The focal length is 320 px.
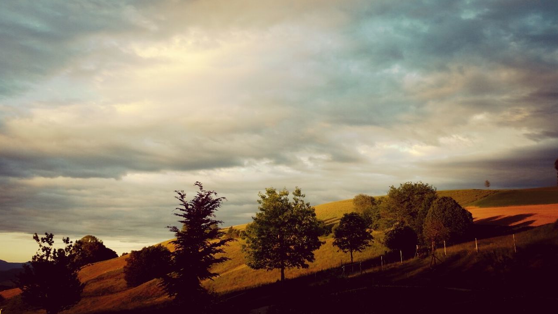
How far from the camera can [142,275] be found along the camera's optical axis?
230ft

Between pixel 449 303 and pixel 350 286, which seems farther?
pixel 350 286

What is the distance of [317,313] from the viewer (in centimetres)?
1833

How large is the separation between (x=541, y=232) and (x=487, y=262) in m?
18.0

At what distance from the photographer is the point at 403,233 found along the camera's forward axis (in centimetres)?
5053

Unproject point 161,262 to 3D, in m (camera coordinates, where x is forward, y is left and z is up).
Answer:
(28.90, 10.51, -9.49)

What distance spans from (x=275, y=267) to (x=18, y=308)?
5233 cm

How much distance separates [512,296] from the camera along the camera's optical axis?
15113 millimetres

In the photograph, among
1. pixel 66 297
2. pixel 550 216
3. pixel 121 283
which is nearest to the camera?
pixel 66 297

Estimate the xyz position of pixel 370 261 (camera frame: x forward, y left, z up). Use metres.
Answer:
(46.74, -13.28, -15.16)

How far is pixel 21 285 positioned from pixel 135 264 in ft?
154

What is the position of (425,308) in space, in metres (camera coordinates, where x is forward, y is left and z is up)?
(15.68, -7.10, -7.39)

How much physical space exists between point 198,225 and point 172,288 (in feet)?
16.2

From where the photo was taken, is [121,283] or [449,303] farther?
[121,283]

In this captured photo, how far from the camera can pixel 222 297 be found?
37.9 metres

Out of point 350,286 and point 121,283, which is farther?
point 121,283

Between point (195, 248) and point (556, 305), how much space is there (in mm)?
21841

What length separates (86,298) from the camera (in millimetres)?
60074

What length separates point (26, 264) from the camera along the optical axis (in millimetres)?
27765

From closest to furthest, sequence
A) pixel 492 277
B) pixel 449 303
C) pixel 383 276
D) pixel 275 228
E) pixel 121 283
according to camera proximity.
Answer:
pixel 449 303
pixel 492 277
pixel 383 276
pixel 275 228
pixel 121 283

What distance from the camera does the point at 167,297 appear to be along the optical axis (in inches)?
1891

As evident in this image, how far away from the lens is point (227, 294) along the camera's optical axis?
134ft

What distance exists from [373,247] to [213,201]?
3872cm
